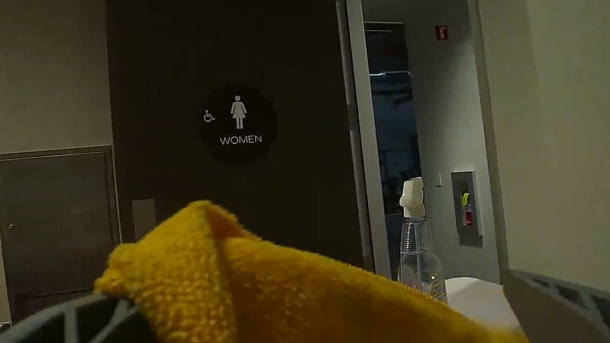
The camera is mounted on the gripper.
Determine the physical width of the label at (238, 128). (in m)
0.29 metres

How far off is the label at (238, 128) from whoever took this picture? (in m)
1.75 metres

